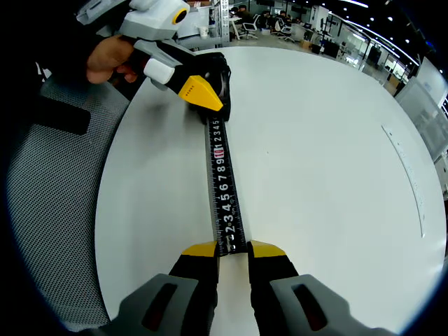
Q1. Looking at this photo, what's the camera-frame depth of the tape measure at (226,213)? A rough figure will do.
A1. Depth: 13 centimetres.

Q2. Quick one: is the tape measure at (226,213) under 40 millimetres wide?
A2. Yep.

